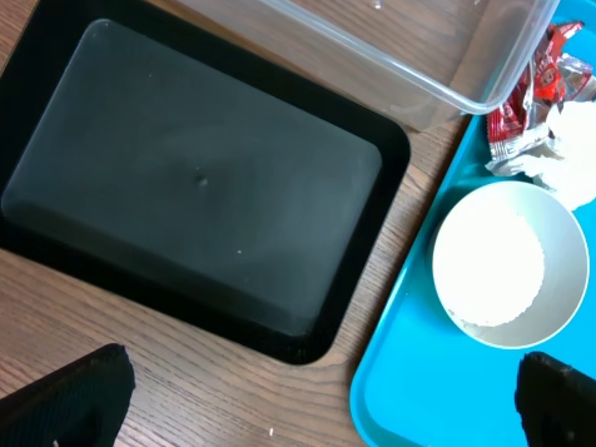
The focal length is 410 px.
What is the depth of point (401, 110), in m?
0.311
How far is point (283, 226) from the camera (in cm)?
31.7
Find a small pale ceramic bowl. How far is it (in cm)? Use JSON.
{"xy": [506, 198], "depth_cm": 31.8}
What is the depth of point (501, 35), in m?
0.286
